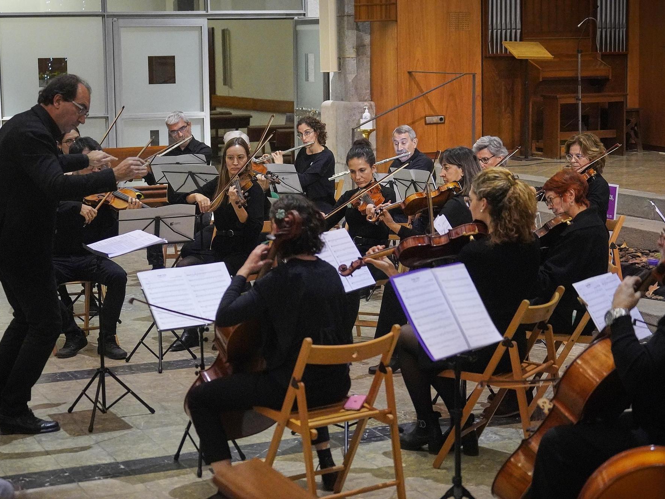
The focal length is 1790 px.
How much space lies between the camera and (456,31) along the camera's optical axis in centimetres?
2088

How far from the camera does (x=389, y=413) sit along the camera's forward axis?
668 centimetres

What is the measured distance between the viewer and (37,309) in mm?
8185

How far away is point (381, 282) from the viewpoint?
1123 centimetres

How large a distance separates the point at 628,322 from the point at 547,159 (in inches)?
653

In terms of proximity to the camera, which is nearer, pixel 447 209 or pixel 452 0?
pixel 447 209

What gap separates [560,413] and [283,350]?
1.18 m

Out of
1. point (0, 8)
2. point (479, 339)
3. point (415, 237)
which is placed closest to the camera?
point (479, 339)

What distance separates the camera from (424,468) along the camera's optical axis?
757 cm

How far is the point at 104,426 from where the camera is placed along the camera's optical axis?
8569mm

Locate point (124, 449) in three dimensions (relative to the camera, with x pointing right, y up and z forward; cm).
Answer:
(-93, -89, 801)

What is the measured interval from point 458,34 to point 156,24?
3741mm

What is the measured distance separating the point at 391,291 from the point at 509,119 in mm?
12899

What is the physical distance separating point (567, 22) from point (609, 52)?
0.66 meters

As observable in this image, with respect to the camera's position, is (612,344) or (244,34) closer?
(612,344)

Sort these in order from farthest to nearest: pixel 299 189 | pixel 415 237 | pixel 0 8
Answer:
pixel 0 8 → pixel 299 189 → pixel 415 237

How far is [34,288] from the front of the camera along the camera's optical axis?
8170 millimetres

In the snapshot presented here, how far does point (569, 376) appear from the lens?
5665mm

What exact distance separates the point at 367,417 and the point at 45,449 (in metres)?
2.08

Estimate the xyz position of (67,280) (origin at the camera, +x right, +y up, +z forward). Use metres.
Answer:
(-1.63, -0.19, 11.01)

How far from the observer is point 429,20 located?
20.5 metres

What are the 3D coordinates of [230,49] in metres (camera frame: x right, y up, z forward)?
(-1.47, 2.89, 25.94)
